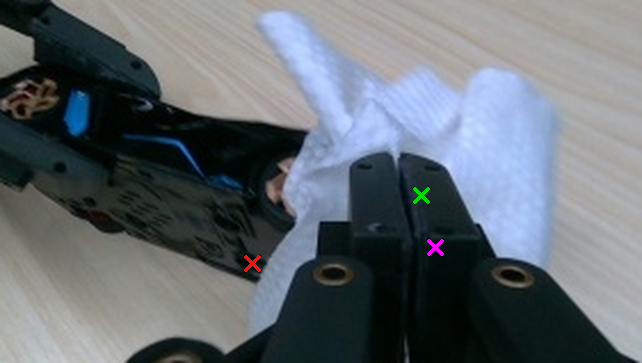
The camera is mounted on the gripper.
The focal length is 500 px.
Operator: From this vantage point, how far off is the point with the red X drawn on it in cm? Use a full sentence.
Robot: From the lens, the point with the red X drawn on it is about 16.8 cm away.
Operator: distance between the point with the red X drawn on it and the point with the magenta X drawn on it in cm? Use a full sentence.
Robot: Taking depth into account, the point with the red X drawn on it and the point with the magenta X drawn on it are 10.6 cm apart.
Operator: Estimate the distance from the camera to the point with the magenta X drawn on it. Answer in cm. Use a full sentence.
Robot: The camera's distance to the point with the magenta X drawn on it comes out to 7.1 cm.
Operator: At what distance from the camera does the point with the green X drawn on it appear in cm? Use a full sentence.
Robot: From the viewpoint of this photo, the point with the green X drawn on it is 8.3 cm away.
